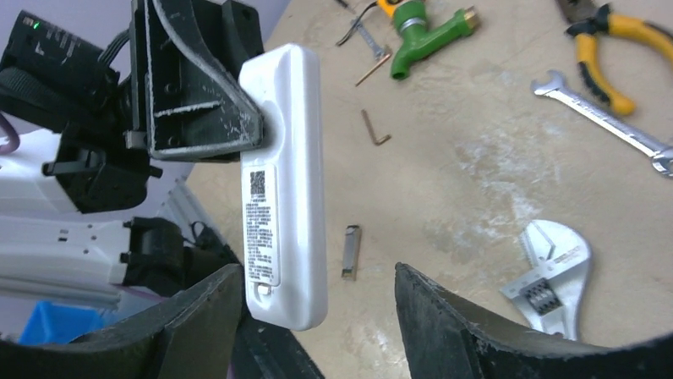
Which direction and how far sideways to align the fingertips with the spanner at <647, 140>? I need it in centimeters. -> right: 23.4
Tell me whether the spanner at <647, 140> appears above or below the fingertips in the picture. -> above
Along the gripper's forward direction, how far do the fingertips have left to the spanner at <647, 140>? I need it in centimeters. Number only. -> 12.9
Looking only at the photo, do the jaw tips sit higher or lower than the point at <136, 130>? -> lower
